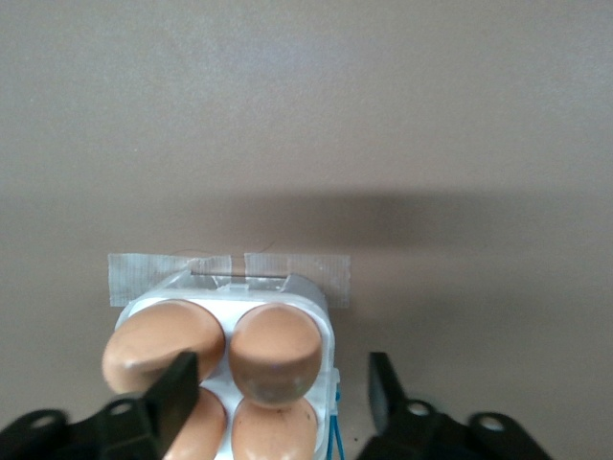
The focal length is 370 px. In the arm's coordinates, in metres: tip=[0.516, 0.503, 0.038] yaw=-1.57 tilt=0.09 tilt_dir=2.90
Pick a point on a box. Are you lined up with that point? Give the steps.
Box: at (231, 368)
Where the gripper would land: (284, 366)
Gap right in the picture ~ -0.023 m
Gap up in the picture ~ 0.000 m
Picture right, in the arm's axes = (cos(yaw), sin(yaw)) = (cos(-1.57), sin(-1.57)) = (0.001, -1.000)
Picture up, in the arm's axes = (-sin(yaw), cos(yaw)) = (1.000, 0.001)
Move = gap right * picture right + gap up * picture up = -0.023 * (0.001, -1.000) + 0.000 * (1.000, 0.001) = (0.000, 0.023) m
Goal = tip + move = (0.516, 0.503) + (0.000, 0.023) = (0.516, 0.526) m
Length of the move = sqrt(0.000**2 + 0.023**2) = 0.023 m
Lined up (within 0.02 m)? 0.023 >= 0.02, so no
